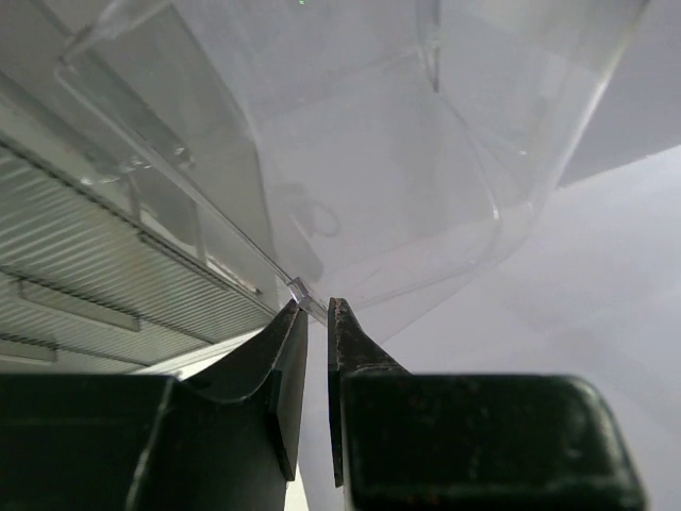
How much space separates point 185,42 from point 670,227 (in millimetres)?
815

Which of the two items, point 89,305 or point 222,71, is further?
point 222,71

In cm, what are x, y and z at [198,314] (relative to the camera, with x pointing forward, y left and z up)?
(23.0, 7.4, -3.0)

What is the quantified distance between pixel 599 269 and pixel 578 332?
0.395ft

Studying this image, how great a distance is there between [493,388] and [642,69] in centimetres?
71.7

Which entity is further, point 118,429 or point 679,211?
point 679,211

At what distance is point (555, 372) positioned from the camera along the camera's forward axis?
0.673 m

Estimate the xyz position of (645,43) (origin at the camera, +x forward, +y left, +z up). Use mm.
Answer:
(521, -394, 272)

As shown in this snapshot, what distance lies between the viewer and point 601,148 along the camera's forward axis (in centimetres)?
70.2

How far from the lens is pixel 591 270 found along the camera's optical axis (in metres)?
0.719

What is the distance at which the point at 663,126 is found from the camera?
0.691 meters

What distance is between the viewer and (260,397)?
0.069 meters

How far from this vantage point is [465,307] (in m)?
0.753

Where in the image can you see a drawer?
(303, 291)

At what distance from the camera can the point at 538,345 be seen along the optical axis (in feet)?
2.284

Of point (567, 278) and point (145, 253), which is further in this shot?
point (567, 278)

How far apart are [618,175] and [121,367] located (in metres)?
0.868

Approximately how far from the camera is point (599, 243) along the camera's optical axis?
2.409 ft
